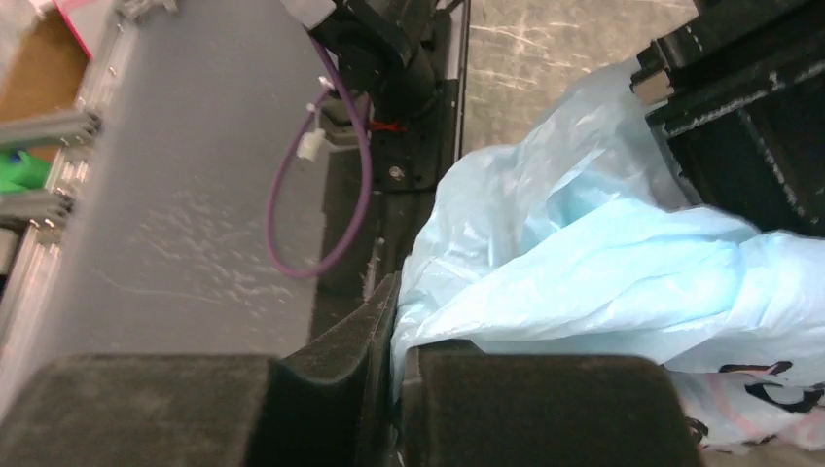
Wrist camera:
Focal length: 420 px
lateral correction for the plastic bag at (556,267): right 37 mm
